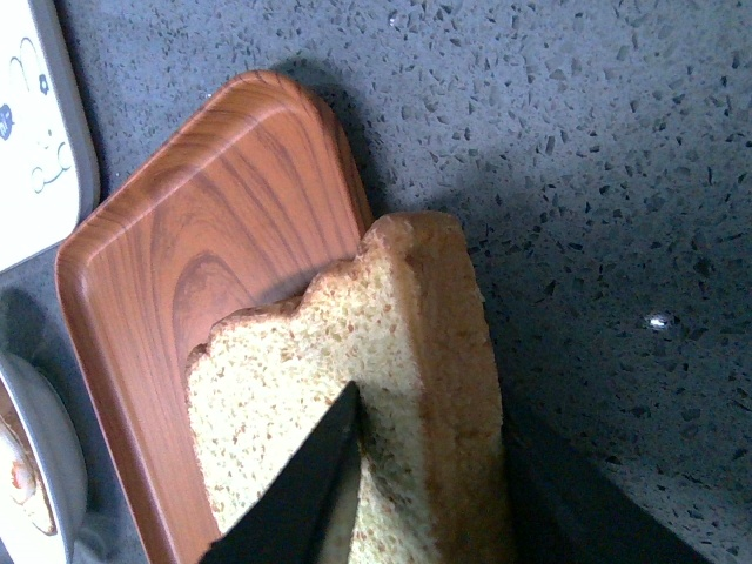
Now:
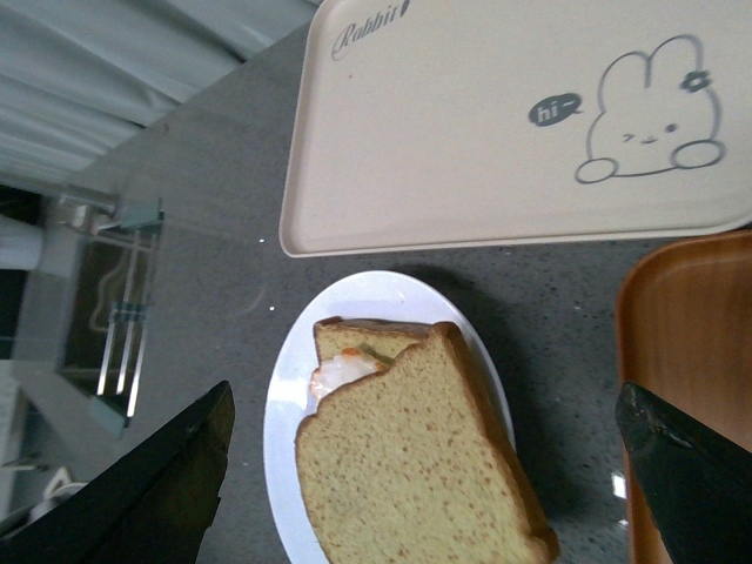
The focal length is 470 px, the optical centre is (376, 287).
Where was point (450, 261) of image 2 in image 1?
[16, 282]
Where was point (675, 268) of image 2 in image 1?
[86, 265]
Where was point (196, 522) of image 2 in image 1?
on the gripper
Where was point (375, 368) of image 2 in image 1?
out of view
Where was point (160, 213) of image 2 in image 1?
out of view
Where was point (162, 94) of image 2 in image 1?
out of view
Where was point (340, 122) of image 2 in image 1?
out of view
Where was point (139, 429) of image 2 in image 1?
out of view
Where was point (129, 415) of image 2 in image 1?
out of view
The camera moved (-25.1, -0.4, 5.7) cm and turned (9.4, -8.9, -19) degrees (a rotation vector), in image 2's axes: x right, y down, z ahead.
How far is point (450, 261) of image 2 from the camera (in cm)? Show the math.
Same point in image 1: (16, 282)
Lens distortion: small
With the camera's turn undone = (16, 282) rotated by (-9.4, 8.9, 19) degrees = (128, 261)
Shift in x = 128 - 450 = -322 px
Pixels from centre = 128 - 376 = -248 px
Depth = (focal length * move right - pixels from centre * move ahead) / shift = (470 * (-25.1) - (-248) * 5.7) / (-322) = (-11797 - (-1413.6)) / (-322) = -10383.4 / (-322) = 32.2 cm
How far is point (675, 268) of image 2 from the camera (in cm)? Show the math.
Same point in image 1: (86, 265)
Lens distortion: small
With the camera's turn undone = (86, 265) rotated by (-9.4, 8.9, 19) degrees = (188, 265)
Shift in x = 188 - 675 = -487 px
Pixels from centre = 188 - 376 = -188 px
Depth = (focal length * move right - pixels from centre * move ahead) / shift = (470 * (-25.1) - (-188) * 5.7) / (-487) = (-11797 - (-1071.6)) / (-487) = -10725.4 / (-487) = 22.0 cm
